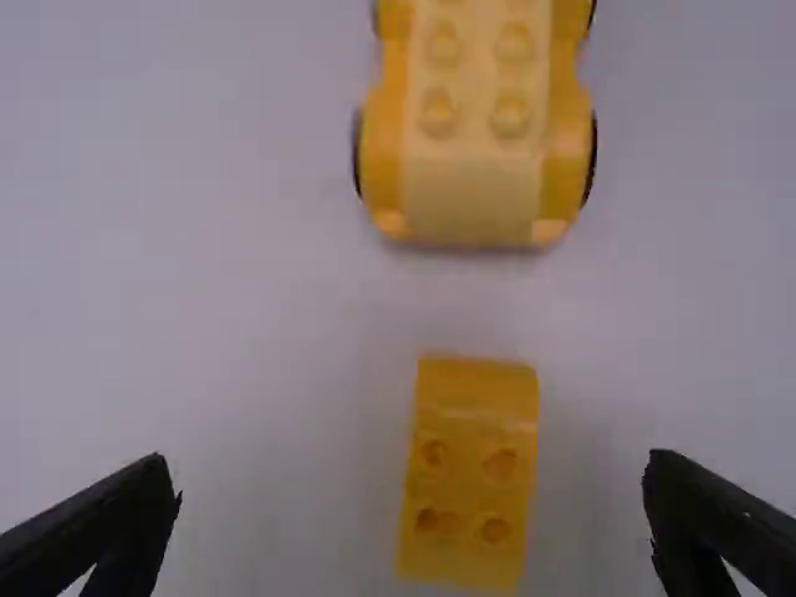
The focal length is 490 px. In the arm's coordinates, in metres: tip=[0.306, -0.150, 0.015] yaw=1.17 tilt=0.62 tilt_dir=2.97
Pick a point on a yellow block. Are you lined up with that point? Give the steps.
Yellow block: at (469, 478)
Spot straight below the gripper: (428, 457)
Offset right in the image ≈ 0.010 m
Offset up in the image ≈ -0.006 m
Image right, in the arm's axes = (cos(yaw), sin(yaw)) = (cos(1.17), sin(1.17)) = (0.390, 0.921)
Image up, in the arm's axes = (-sin(yaw), cos(yaw)) = (-0.921, 0.390)
Move = offset right · image right + offset up · image up = 0.010 · (0.390, 0.921) + (-0.006) · (-0.921, 0.390) = (0.009, 0.007) m
Goal = tip + move = (0.306, -0.150) + (0.009, 0.007) = (0.315, -0.143) m
Length of the move = √(0.009² + 0.007²) = 0.011 m
Lined up (within 0.02 m)? 0.011 < 0.02, so yes
